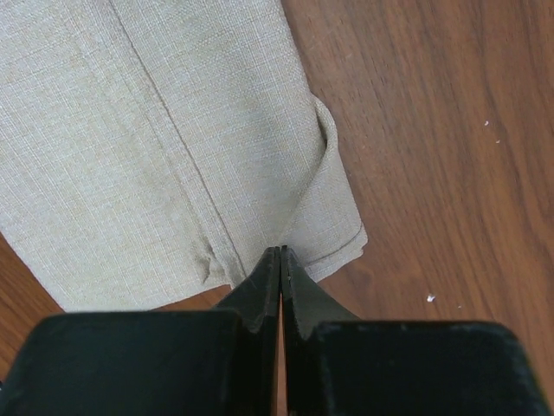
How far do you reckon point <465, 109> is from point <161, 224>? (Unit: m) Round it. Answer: Roughly 0.16m in a straight line.
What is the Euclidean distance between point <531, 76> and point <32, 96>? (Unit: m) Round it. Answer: Looks like 0.22m.
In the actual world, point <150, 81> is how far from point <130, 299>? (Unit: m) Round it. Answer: About 0.11m apart.
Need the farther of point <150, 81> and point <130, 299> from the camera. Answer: Probably point <130, 299>.
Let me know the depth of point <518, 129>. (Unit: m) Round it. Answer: The camera is 0.16m from point <518, 129>.
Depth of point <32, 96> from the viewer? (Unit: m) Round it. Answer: That's 0.15m.
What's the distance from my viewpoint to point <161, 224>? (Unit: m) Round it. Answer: Roughly 0.18m.
